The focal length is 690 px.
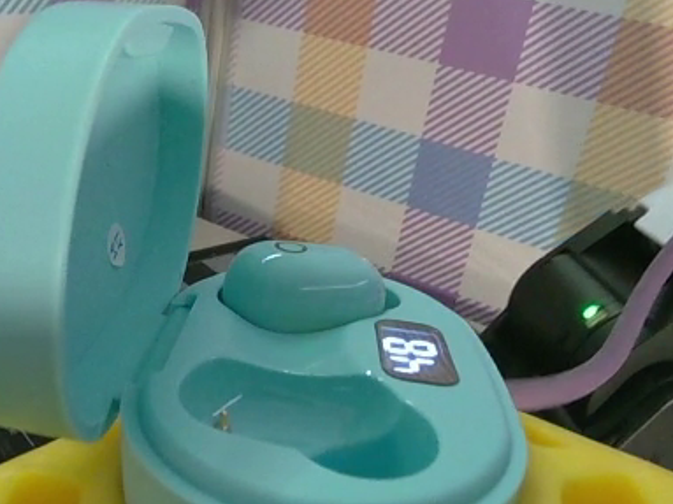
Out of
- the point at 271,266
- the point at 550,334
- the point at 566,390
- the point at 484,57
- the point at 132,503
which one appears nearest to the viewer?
the point at 132,503

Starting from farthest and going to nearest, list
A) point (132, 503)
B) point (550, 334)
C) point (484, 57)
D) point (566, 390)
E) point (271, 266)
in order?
point (484, 57) > point (550, 334) > point (566, 390) > point (271, 266) > point (132, 503)

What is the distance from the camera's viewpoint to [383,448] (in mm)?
68

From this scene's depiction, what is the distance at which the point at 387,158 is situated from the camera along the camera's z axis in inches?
33.05

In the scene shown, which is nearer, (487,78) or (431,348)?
(431,348)

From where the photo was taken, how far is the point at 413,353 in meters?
0.077

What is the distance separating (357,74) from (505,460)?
0.794 metres

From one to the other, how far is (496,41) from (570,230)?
0.226 meters

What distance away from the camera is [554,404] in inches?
9.55

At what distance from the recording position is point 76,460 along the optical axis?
0.069 m

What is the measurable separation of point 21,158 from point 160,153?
0.041m

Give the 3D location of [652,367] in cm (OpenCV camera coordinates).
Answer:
(10.4, 3.8, 23.2)

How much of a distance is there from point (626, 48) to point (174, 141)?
27.82 inches

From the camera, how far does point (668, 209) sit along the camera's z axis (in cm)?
26.5

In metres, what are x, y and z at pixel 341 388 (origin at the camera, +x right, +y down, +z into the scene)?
(0.000, 0.014, 0.072)

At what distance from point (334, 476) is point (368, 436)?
1.4cm

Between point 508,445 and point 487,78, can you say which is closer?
point 508,445

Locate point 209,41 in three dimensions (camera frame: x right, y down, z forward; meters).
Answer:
(-0.161, -0.268, 0.855)

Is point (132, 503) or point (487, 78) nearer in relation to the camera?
point (132, 503)

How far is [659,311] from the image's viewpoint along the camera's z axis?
23.3 centimetres

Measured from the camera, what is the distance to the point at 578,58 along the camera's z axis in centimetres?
71.4

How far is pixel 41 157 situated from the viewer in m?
0.051
